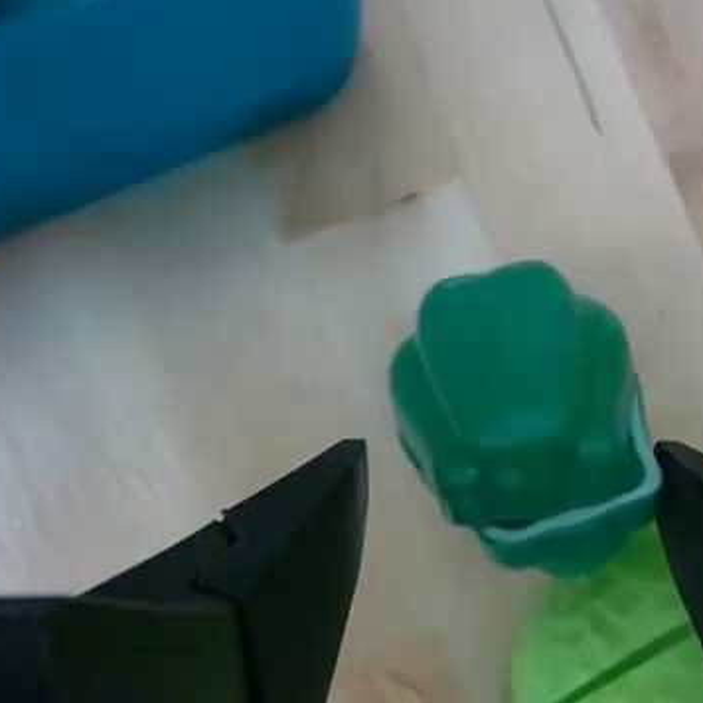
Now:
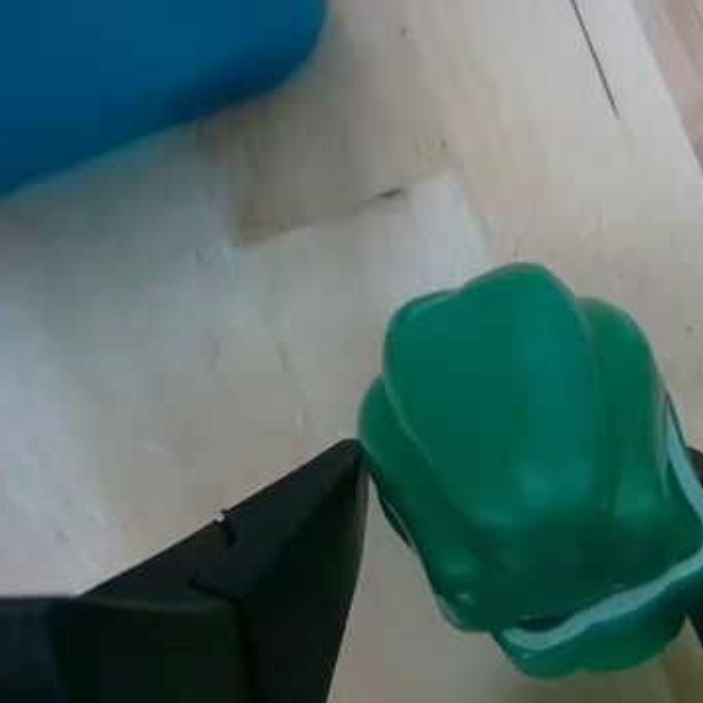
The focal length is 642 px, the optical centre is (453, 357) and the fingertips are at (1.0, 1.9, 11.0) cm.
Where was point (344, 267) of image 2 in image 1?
[371, 260]
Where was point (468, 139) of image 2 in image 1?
[474, 152]
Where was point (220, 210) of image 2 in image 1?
[271, 211]
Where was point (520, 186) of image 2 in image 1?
[516, 193]
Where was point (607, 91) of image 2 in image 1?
[591, 112]
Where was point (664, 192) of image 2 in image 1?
[639, 198]
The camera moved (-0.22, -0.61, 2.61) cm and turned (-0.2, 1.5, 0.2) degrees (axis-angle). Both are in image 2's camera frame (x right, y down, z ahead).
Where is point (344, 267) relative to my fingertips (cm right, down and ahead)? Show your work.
Match in image 1: (371, 260)
Lens distortion: small
With the camera's turn undone = (371, 260) rotated by (0.2, -1.5, -0.2) degrees = (353, 258)
Parallax in x = 353 - 344 = 9 px, too small to triangulate
Estimated depth ≈ 12.7 cm
Right of the camera = (x - centre x) × depth / focal length = (344 - 453) × 12.7 / 642 = -2.2 cm
Down from the camera = (y - centre y) × depth / focal length = (267 - 357) × 12.7 / 642 = -1.8 cm
From the fingertips = (right, down, depth) - fingertips = (-2.2, -1.8, 12.7) - (1.0, 1.9, 11.0) = (-3.2, -3.7, 1.7) cm
Between the fingers? no
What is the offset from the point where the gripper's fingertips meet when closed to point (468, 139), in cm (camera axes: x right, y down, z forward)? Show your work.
Match in image 1: (474, 152)
Lens distortion: small
With the camera's turn undone = (474, 152) rotated by (0.2, -1.5, -0.2) degrees = (456, 150)
Parallax in x = 456 - 468 = -12 px
Pixels from centre = 456 - 453 = 3 px
Depth = (focal length × move right - pixels from centre × move ahead) / parallax = (642 × (-0.22) - 3 × 2.61) / (-12) = (-141.24 - 7.83) / (-12) = -149.07 / (-12) = 12.4 cm
Right of the camera = (x - centre x) × depth / focal length = (468 - 453) × 12.4 / 642 = 0.3 cm
Down from the camera = (y - centre y) × depth / focal length = (139 - 357) × 12.4 / 642 = -4.2 cm
From the fingertips = (right, down, depth) - fingertips = (0.3, -4.2, 12.4) - (1.0, 1.9, 11.0) = (-0.7, -6.1, 1.4) cm
Between the fingers? no
